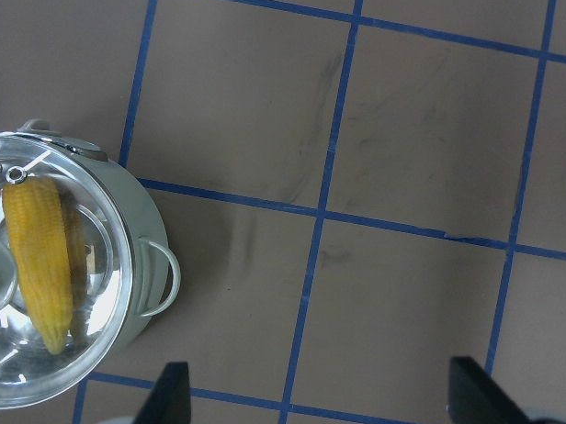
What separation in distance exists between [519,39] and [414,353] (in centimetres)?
40.3

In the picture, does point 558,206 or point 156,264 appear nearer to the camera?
point 156,264

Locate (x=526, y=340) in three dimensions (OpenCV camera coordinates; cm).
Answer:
(29.9, 15.8, 51.9)

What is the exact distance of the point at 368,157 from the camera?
0.510 meters

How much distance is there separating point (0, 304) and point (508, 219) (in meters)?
0.537

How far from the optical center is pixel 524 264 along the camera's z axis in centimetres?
51.6

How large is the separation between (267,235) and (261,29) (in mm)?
246

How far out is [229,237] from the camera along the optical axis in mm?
510

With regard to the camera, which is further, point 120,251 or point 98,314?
point 98,314

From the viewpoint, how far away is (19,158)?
0.385 metres

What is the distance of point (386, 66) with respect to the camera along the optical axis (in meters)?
0.507

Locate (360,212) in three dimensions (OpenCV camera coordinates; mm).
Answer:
(94, 1, 512)

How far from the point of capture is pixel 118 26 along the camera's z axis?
0.502 meters

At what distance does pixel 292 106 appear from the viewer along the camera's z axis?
0.507m

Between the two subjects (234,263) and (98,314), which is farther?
(234,263)

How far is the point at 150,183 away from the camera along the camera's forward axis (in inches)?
19.97

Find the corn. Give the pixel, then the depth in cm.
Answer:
(39, 256), 41.5 cm

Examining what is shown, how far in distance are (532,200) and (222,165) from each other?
1.244 feet
